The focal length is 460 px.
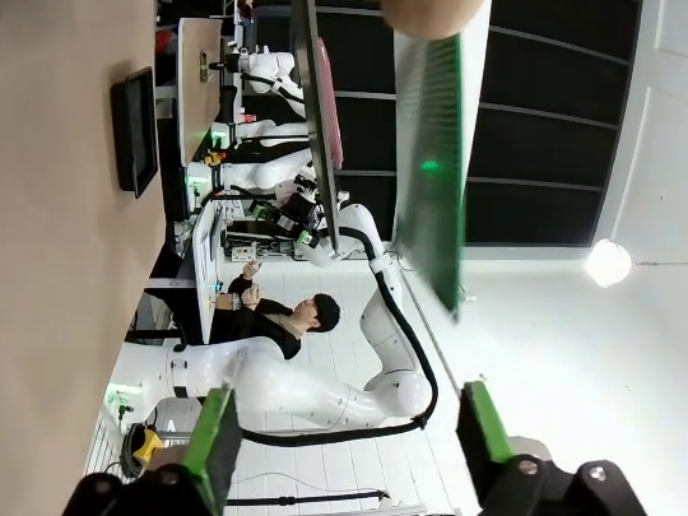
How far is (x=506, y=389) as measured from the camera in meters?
3.635

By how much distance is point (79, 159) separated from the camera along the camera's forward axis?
48.6 centimetres

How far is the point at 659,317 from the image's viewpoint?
14.615ft

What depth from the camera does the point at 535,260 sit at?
5.647m

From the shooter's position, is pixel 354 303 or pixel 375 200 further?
pixel 375 200

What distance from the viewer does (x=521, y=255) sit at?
5664 mm

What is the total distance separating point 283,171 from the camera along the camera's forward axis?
2.019 meters

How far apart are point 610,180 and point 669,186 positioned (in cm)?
105.3

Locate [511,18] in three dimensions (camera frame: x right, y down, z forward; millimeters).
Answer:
(1733, -2515, 4155)

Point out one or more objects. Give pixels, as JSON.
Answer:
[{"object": "PCB", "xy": [435, 149]}]

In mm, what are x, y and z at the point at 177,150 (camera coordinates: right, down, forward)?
(-664, -429, 1732)

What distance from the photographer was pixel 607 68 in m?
4.516

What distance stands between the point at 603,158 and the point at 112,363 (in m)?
6.033

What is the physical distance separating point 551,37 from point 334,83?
243.7 centimetres

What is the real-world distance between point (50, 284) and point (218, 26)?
7.632 ft

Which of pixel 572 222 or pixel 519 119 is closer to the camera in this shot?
pixel 519 119

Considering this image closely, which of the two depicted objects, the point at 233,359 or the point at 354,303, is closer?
the point at 233,359

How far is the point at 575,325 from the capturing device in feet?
14.566
